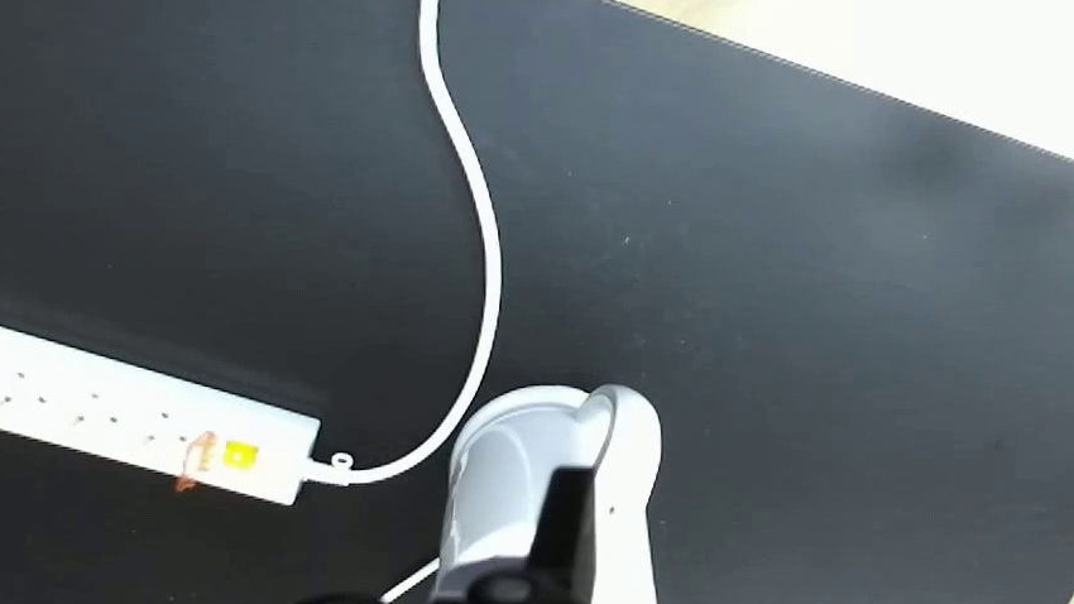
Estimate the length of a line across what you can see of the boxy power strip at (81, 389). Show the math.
True size ≈ 6.1 cm
Edge pixels: (65, 446), (92, 353)
Size in the image = √((92 - 65)² + (446 - 353)²) = 97 px
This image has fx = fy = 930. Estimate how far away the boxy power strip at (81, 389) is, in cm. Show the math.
Depth = focal length × true size / size in the image = 930 × 6.1 / 97 = 58.5 cm
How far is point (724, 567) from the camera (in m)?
0.728
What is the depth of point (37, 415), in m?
0.584
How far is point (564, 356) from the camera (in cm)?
63.7
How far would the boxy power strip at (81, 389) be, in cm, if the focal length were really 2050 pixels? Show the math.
Depth = focal length × true size / size in the image = 2050 × 6.1 / 97 = 128.9 cm
